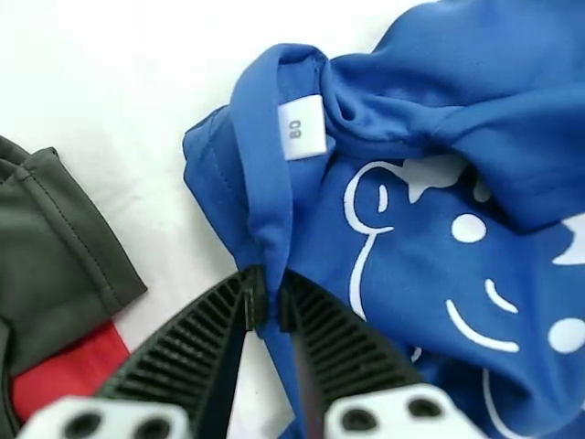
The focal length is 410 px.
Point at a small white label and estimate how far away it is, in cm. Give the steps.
Location: (302, 119)
Endpoints: (299, 99), (305, 157)
Span in the image = sqrt((305 - 299)^2 + (157 - 99)^2) = 58 px
Real span ≈ 2.0 cm
Distance = focal length * real span / span in the image = 410 * 2.0 / 58 = 14.1 cm
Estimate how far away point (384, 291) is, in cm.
14.8
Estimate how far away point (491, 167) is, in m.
0.135
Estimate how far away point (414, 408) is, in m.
0.076
